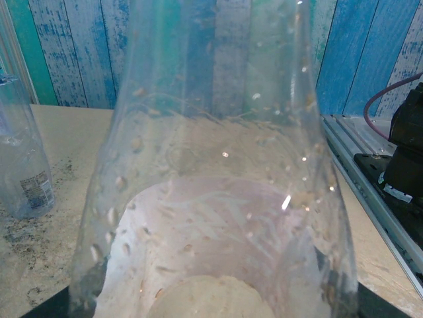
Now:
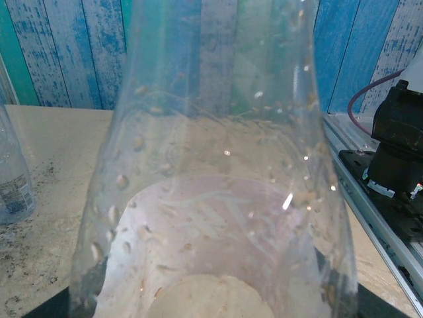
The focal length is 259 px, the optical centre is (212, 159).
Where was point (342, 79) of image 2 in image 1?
[358, 81]
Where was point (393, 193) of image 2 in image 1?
[410, 198]
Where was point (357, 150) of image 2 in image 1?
[373, 153]
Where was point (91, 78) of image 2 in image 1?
[108, 79]
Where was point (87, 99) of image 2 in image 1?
[103, 99]
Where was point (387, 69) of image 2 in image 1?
[405, 72]
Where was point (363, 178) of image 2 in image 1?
[379, 182]
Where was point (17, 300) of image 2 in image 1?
[38, 291]
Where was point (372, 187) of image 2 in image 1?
[388, 192]
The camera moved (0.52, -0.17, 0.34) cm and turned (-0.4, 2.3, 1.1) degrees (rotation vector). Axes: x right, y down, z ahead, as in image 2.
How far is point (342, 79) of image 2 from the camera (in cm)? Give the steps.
In image 1: (358, 81)
Lens distortion: small
With the camera's turn undone = (358, 81) rotated by (0.4, -2.3, -1.1) degrees = (343, 78)
Parallax in x = 343 - 342 = 1 px, too small to triangulate
Depth ≈ 59.7 cm
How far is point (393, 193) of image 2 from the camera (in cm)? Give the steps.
In image 1: (410, 198)
Lens distortion: small
With the camera's turn undone = (410, 198) rotated by (0.4, -2.3, -1.1) degrees = (394, 191)
Parallax in y = 191 - 193 = -2 px, too small to triangulate
Depth ≈ 34.6 cm
